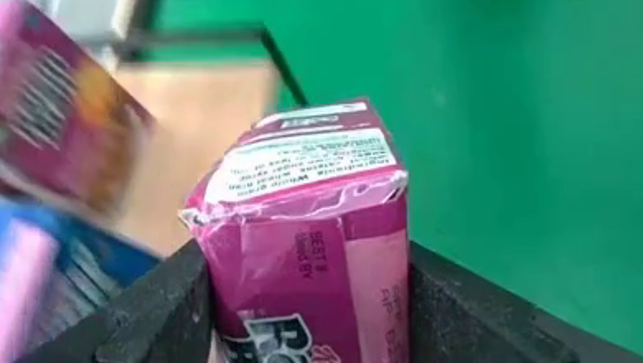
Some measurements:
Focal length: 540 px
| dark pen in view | False. |
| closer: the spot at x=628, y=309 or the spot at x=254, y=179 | spot at x=254, y=179 |
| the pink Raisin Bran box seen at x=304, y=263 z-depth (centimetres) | 9.0 |
